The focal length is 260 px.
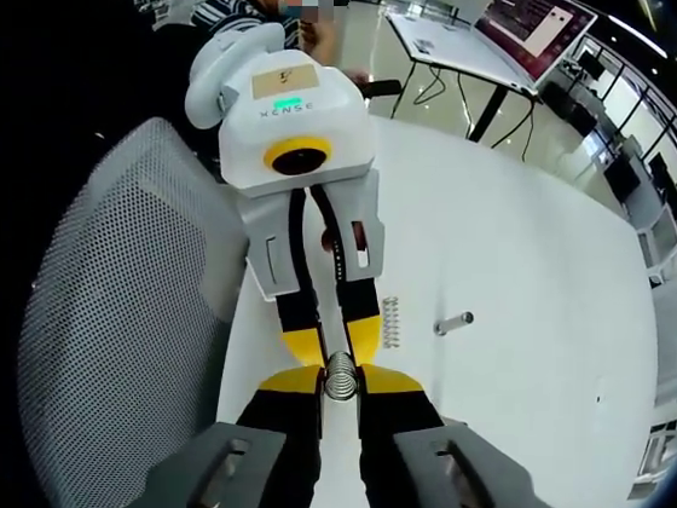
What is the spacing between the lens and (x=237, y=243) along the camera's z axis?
0.278 meters

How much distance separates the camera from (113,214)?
132 mm

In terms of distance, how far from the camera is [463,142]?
413 mm

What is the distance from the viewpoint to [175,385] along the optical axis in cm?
18.4

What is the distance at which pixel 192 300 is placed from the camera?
21.9 centimetres

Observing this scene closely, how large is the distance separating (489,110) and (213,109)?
0.766 meters

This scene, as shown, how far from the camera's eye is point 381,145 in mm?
376

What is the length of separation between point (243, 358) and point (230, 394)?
0.041 metres

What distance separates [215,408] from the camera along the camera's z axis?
0.753ft

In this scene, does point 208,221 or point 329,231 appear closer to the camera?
point 329,231

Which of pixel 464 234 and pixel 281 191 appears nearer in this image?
pixel 281 191

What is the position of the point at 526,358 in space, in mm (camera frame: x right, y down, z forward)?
(241, 132, 242)

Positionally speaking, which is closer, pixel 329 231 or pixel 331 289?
pixel 329 231

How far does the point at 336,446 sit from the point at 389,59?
2736 mm

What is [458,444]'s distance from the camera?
1.82 inches

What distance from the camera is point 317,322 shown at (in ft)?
0.475

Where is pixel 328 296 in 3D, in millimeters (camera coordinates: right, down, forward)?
(-10, 44, 262)

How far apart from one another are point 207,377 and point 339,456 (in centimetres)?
15.9

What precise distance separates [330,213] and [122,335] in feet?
0.605

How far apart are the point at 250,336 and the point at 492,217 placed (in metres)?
0.364

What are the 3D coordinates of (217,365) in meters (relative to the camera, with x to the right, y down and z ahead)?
(-0.135, 0.125, 0.243)

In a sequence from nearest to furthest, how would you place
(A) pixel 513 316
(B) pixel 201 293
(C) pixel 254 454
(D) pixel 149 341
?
1. (C) pixel 254 454
2. (D) pixel 149 341
3. (B) pixel 201 293
4. (A) pixel 513 316

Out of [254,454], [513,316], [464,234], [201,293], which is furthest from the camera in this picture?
[464,234]
